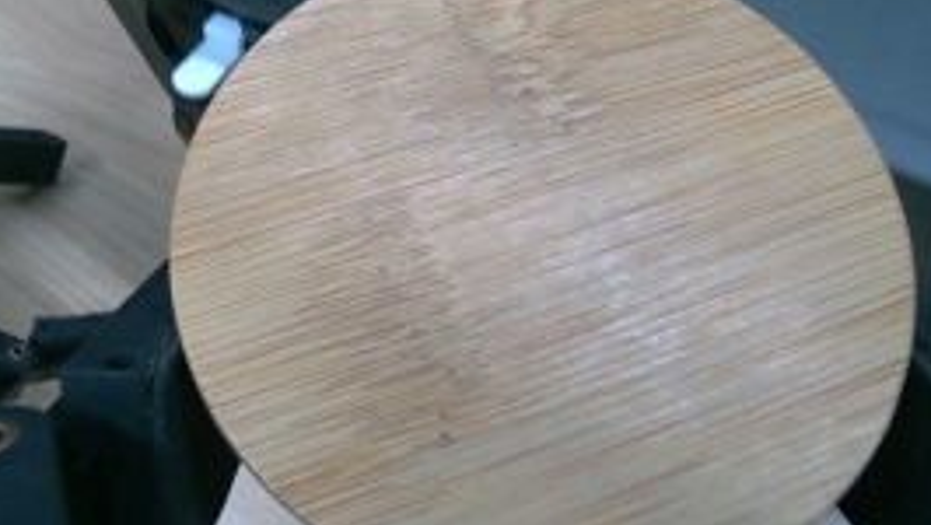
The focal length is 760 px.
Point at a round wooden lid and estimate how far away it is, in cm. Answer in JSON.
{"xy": [544, 274], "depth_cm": 5.9}
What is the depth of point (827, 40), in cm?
16.5
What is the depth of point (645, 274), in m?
0.06
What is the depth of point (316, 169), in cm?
6.3
